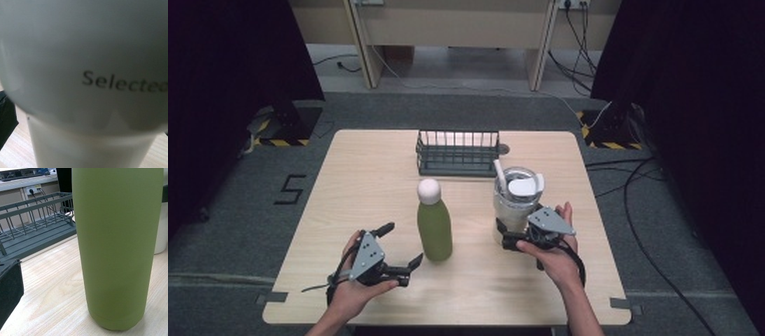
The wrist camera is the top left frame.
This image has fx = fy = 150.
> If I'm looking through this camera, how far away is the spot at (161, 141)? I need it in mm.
Roughly 227 mm from the viewpoint.
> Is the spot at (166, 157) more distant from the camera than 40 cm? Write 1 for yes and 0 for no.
0
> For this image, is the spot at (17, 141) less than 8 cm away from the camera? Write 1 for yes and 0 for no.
0
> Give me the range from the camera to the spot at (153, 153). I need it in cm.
I'd estimate 20.9 cm.
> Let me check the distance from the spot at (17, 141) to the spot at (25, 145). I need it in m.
About 0.013 m.
